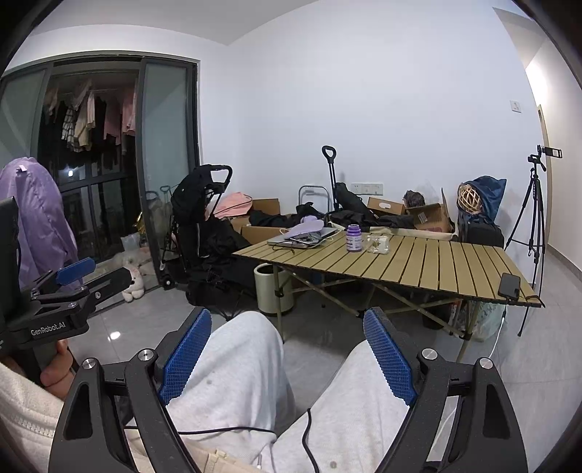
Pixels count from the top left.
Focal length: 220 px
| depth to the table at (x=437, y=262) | 0.64m |
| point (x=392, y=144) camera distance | 1.34m |
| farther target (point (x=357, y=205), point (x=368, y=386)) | point (x=357, y=205) |
